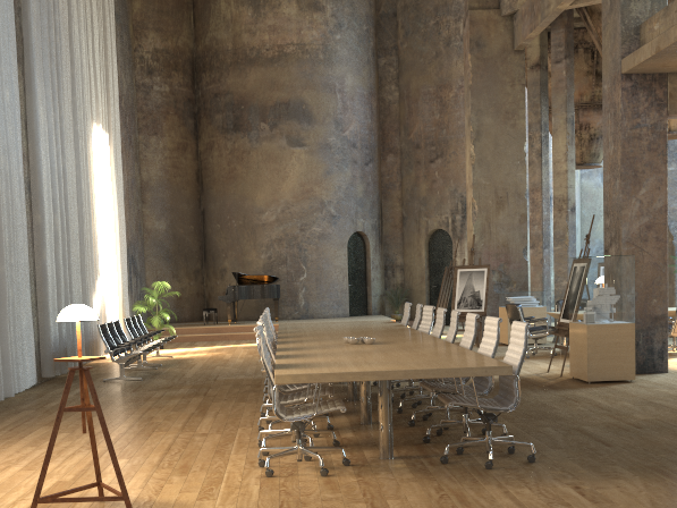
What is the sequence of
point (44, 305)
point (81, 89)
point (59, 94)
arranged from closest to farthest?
point (44, 305), point (59, 94), point (81, 89)

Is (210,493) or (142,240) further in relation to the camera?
(142,240)

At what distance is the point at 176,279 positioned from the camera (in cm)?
2675

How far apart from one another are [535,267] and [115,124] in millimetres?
9349

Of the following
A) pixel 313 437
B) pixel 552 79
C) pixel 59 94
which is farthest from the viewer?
pixel 552 79

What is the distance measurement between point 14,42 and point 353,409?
7.05 m

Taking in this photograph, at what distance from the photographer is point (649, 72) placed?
512 inches

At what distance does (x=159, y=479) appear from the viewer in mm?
6971

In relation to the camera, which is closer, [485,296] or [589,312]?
[485,296]

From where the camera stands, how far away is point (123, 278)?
2125 cm

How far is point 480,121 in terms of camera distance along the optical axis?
20.0 metres

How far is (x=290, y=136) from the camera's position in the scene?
26.3m

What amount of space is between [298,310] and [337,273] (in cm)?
142

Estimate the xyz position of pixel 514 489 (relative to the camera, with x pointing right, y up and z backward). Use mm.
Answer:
(1127, -1503, -6263)

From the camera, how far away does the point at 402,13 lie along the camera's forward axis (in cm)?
2819

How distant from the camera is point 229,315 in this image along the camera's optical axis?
24401 millimetres

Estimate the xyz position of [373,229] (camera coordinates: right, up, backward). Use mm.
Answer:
(959, 641, -27523)

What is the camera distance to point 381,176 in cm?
2835

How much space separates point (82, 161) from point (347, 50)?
1114cm

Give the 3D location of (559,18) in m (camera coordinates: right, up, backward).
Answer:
(4.13, 4.35, -19.31)

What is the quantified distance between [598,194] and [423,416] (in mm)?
20589

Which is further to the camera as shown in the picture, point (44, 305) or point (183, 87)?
point (183, 87)

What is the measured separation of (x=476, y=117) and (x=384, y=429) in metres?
13.4
